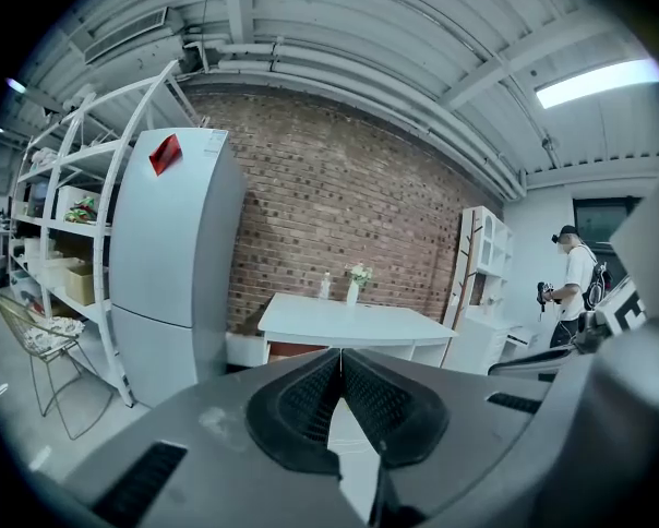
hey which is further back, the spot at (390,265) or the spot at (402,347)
The spot at (390,265).
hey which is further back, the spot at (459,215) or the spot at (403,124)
The spot at (459,215).
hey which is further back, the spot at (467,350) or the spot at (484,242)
The spot at (484,242).
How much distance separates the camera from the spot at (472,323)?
1.15 m.
